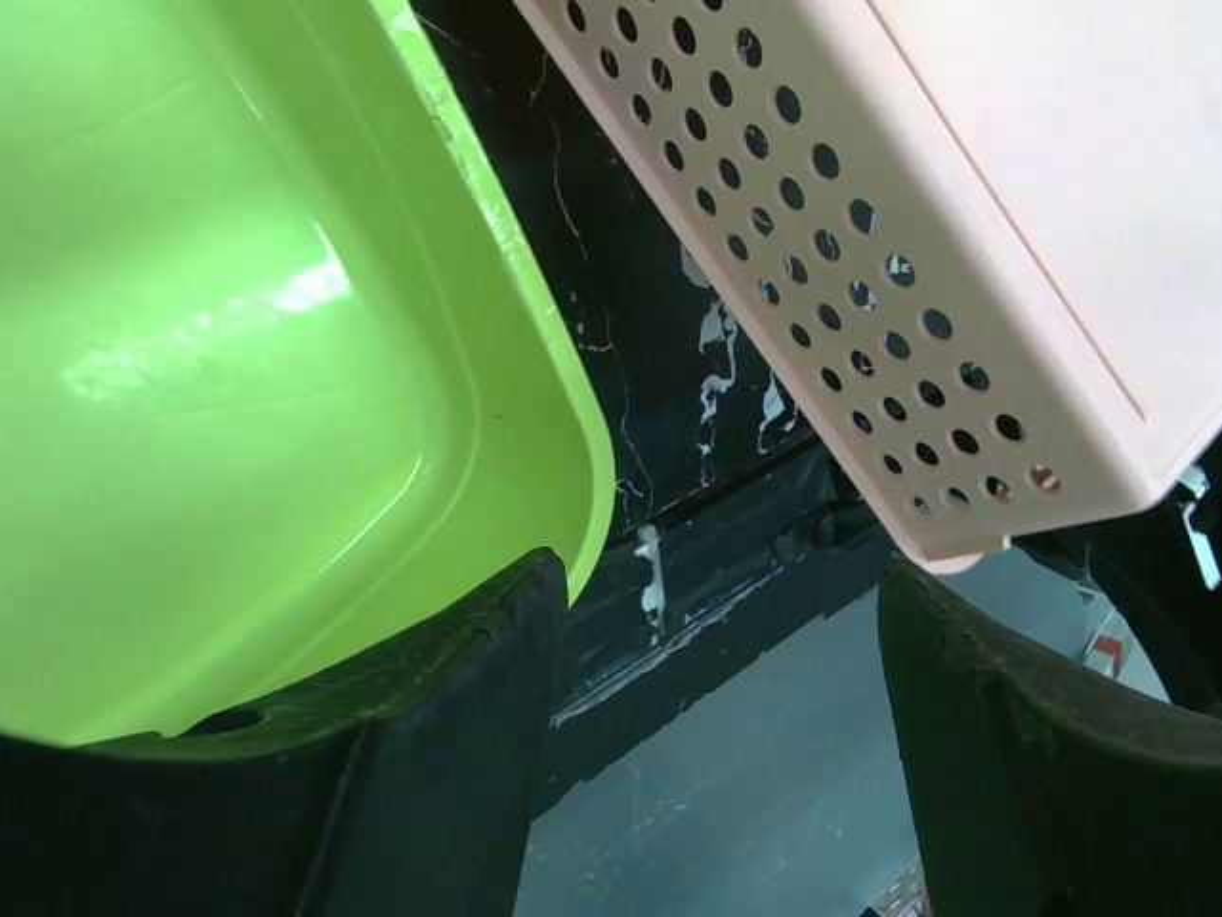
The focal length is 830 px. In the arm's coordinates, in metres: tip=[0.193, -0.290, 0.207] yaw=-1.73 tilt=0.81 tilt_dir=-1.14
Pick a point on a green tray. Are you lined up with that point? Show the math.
Green tray: pixel (272, 428)
Going straight down, the gripper lands at: (353, 332)
Offset right in the picture ≈ -0.032 m
Offset up in the picture ≈ -0.026 m
Picture right, in the arm's axes = (cos(yaw), sin(yaw)) = (cos(-1.73), sin(-1.73)) = (-0.159, -0.987)
Picture up, in the arm's axes = (-sin(yaw), cos(yaw)) = (0.987, -0.159)
Move = offset right · picture right + offset up · picture up = -0.032 · (-0.159, -0.987) + (-0.026) · (0.987, -0.159) = (-0.021, 0.036) m
Target = tip + move = (0.193, -0.290) + (-0.021, 0.036) = (0.172, -0.254) m
Distance to move = √((-0.021)² + 0.036²) = 0.042 m
Lined up (within 0.02 m)? 0.042 ≥ 0.02, so no
